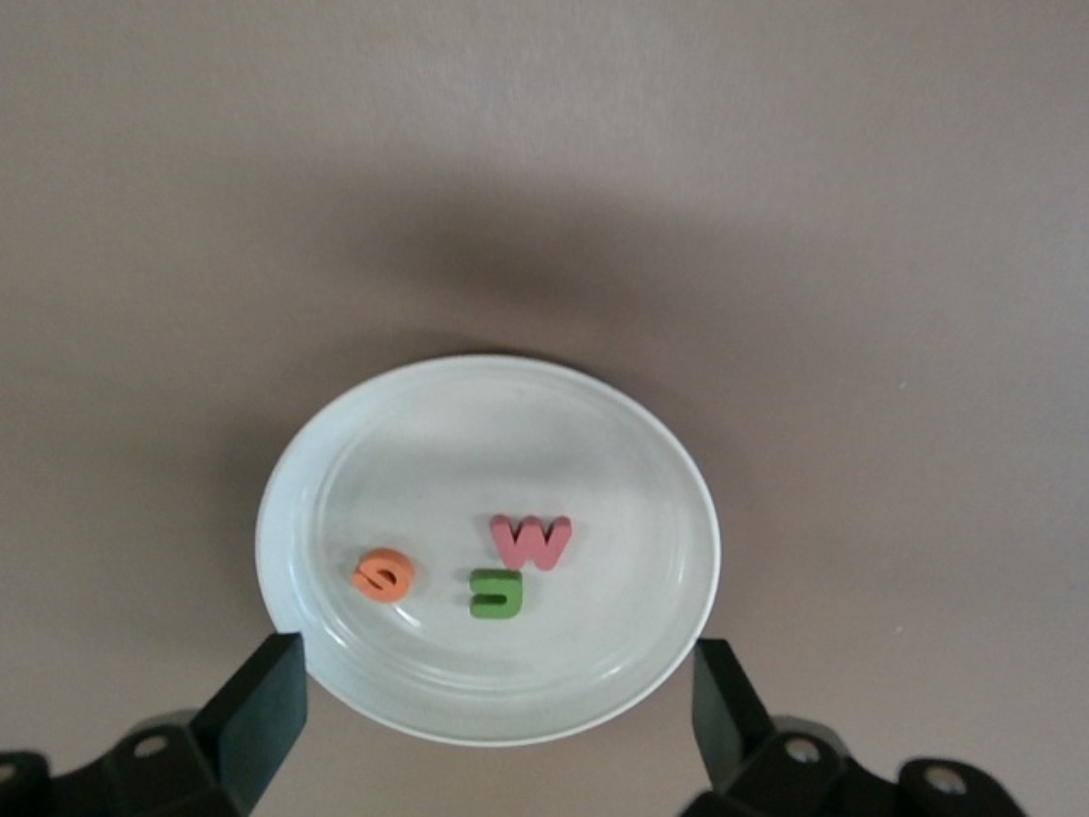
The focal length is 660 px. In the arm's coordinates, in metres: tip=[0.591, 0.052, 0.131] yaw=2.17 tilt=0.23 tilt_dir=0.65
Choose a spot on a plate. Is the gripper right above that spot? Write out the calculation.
Plate: at (436, 446)
Going straight down, the gripper lands at: (516, 448)
Error right in the picture: about -0.034 m
Error up in the picture: about 0.001 m
Picture right, in the arm's axes = (cos(yaw), sin(yaw)) = (cos(2.17), sin(2.17)) = (-0.564, 0.826)
Picture up, in the arm's axes = (-sin(yaw), cos(yaw)) = (-0.826, -0.564)
Move = error right * picture right + error up * picture up = -0.034 * (-0.564, 0.826) + 0.001 * (-0.826, -0.564) = (0.018, -0.029) m
New position = tip + move = (0.591, 0.052) + (0.018, -0.029) = (0.609, 0.023) m
Distance to move = sqrt(0.018^2 + (-0.029)^2) = 0.034 m
Lined up (within 0.02 m)? 0.034 >= 0.02, so no
